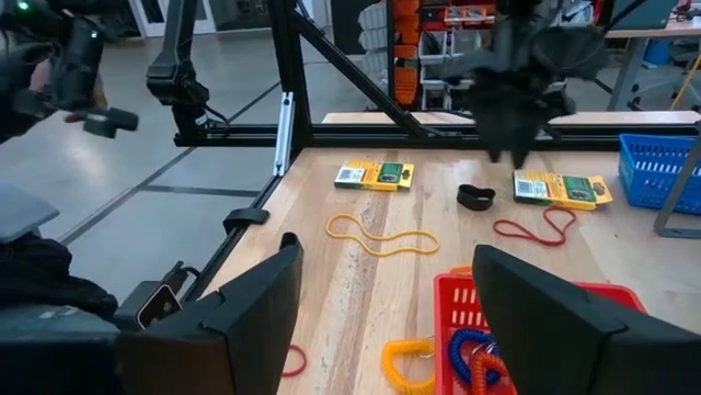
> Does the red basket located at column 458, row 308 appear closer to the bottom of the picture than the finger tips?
yes
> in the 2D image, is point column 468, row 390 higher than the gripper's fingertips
no
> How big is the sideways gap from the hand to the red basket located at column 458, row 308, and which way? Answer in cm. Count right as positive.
8.4
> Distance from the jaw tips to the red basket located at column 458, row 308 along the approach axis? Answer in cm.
16.5
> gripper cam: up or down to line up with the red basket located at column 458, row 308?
down
